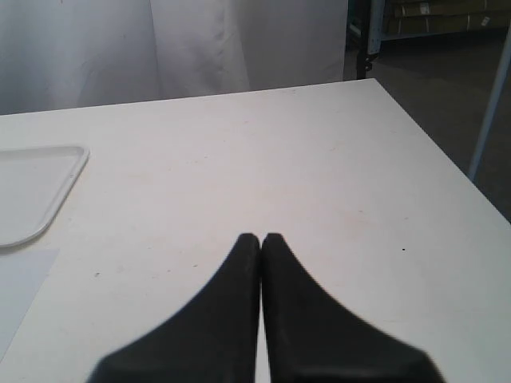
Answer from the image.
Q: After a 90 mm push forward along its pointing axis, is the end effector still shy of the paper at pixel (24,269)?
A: yep
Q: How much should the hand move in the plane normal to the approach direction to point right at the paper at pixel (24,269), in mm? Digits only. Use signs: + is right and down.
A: (-211, 136)
